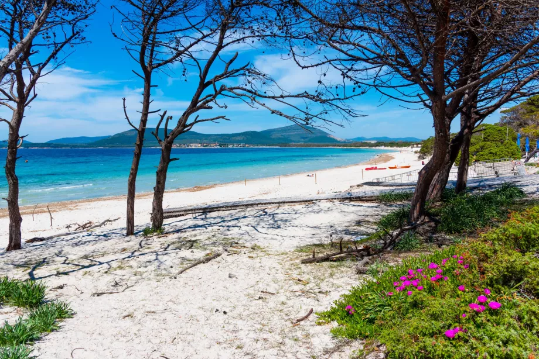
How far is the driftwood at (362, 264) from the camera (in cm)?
450.0
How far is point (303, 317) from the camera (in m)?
3.352
